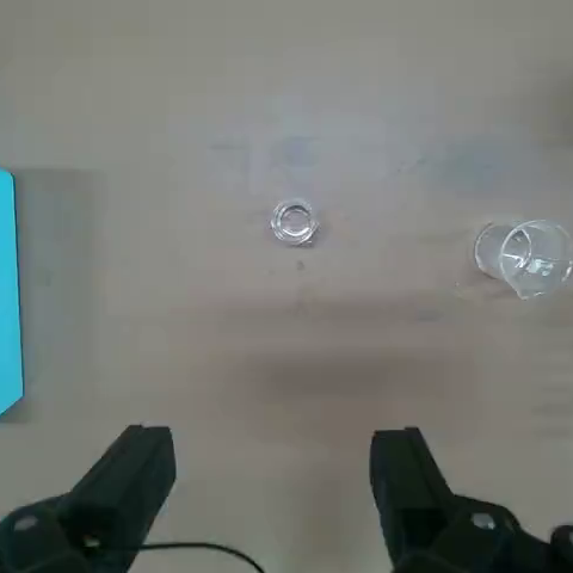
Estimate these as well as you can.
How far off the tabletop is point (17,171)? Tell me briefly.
Its height is 0.0 centimetres.
